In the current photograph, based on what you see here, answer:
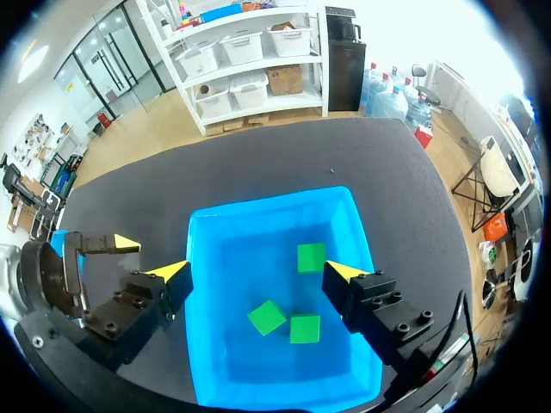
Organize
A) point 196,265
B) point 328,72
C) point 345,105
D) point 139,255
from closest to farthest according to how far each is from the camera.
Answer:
point 196,265, point 139,255, point 328,72, point 345,105

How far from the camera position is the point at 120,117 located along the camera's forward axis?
2.737m

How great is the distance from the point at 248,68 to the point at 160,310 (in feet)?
4.531

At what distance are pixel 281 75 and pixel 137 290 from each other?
157.3cm

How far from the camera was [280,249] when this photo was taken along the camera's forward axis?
216mm

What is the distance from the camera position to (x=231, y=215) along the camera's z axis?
0.181 metres

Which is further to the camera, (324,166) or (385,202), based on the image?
(324,166)

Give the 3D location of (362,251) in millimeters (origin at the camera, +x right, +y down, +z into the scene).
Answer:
(84, 43, 136)

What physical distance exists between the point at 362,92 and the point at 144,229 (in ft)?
5.606

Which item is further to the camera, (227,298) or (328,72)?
(328,72)

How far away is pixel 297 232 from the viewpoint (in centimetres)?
22.2

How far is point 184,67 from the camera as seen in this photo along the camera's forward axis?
38.13 inches

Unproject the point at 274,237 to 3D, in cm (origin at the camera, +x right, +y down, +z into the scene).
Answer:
(1.2, 4.6, 22.4)

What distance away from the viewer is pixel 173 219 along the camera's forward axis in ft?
0.908

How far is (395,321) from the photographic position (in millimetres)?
48

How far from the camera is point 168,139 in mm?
1706

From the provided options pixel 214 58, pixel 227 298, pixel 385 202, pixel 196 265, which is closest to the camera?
pixel 196 265

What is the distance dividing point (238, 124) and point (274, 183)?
1.381 m

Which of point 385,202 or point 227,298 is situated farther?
point 385,202

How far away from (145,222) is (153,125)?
2.404 meters

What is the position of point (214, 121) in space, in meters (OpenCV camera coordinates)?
(-0.429, -0.681, 1.419)

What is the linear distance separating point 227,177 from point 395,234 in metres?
0.272

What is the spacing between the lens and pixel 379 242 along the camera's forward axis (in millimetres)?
200
